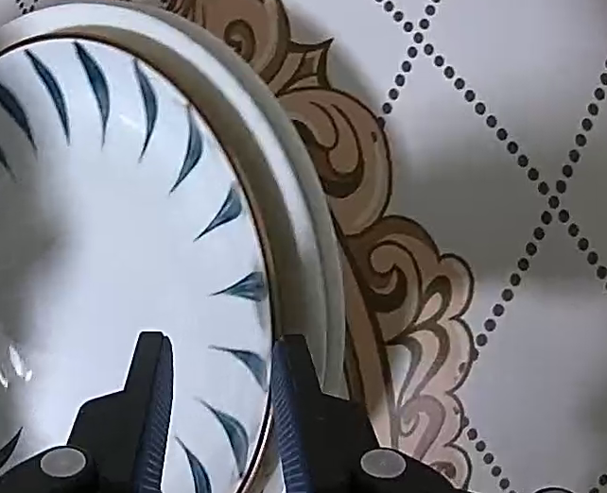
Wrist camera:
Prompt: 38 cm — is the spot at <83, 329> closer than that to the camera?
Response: yes

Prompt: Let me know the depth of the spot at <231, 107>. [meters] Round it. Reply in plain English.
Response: Seen from the camera, the spot at <231, 107> lies at a depth of 0.14 m.

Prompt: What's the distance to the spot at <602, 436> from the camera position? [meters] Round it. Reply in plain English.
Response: The z-distance from the camera to the spot at <602, 436> is 0.15 m.

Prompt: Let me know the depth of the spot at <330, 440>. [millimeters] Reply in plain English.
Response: The spot at <330, 440> is at a depth of 90 mm.

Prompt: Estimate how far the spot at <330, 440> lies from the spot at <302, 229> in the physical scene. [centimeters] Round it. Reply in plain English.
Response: A straight line from the spot at <302, 229> to the spot at <330, 440> would be 6 cm long.

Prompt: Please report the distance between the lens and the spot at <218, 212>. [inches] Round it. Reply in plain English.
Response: The camera sees the spot at <218, 212> at a depth of 6 in.

